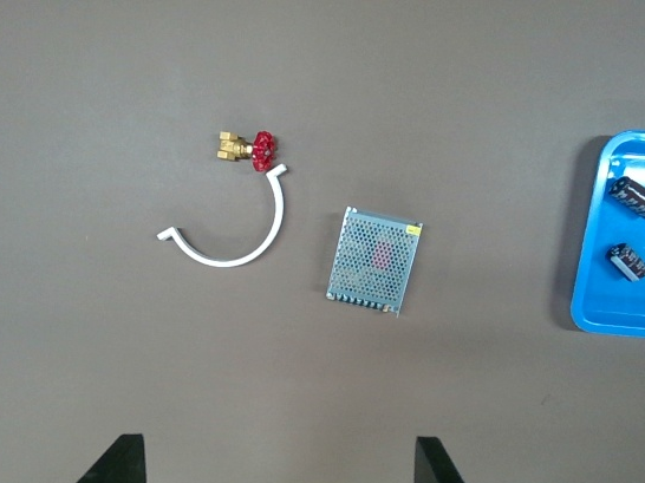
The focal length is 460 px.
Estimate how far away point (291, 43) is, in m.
0.594
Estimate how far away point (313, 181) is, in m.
0.626
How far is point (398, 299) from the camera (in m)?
0.613
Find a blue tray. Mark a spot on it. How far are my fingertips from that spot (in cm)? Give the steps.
Where the fingertips would meet: pixel (279, 461), depth ≈ 16.4 cm
Blue tray: pixel (610, 304), depth ≈ 63.6 cm
Ahead = object depth − fingertip depth = 63.6 − 16.4 = 47.2 cm
Right of the fingertips ≈ 43.3 cm
Down from the fingertips ≈ -4.0 cm
Distance = √(ahead² + right² + down²) = √(47.2² + 43.3² + (-4.0)²) = 64.2 cm
